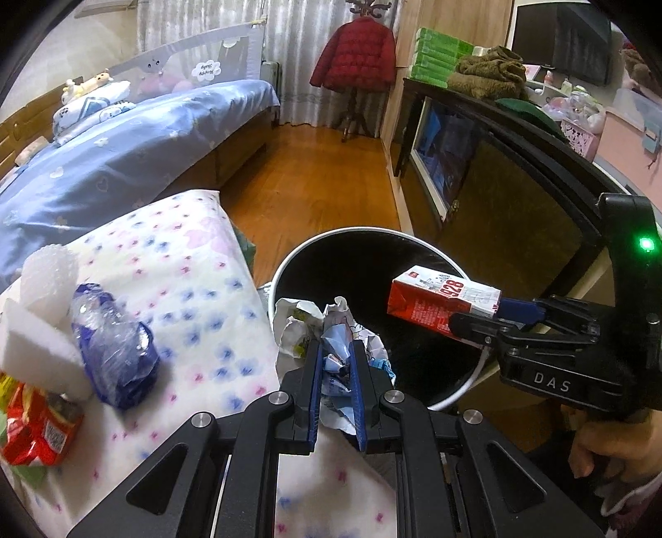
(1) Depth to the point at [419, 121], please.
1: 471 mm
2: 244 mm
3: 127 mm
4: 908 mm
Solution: 4: 908 mm
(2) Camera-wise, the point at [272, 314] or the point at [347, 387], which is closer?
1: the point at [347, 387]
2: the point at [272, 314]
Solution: 1: the point at [347, 387]
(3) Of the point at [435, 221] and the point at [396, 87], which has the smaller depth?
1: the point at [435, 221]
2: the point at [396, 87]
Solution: 1: the point at [435, 221]
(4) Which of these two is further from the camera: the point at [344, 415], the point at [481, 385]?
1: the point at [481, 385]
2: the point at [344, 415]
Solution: 1: the point at [481, 385]
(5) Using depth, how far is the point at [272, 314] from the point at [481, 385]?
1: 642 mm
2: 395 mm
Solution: 2: 395 mm
